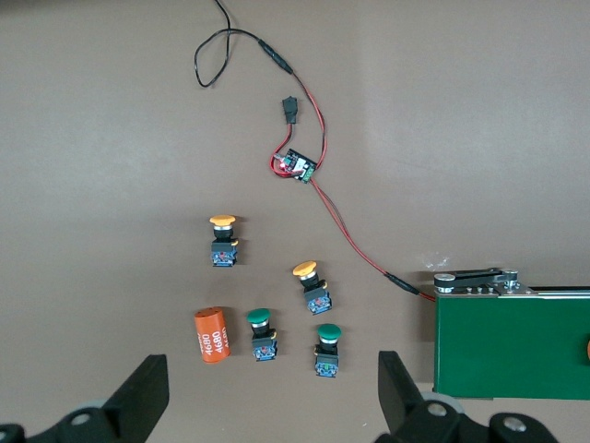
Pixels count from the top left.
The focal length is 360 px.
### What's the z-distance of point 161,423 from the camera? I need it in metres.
0.646 m

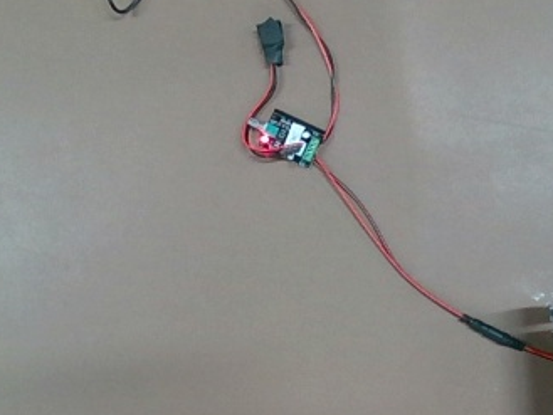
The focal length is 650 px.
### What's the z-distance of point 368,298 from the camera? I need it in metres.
0.569 m

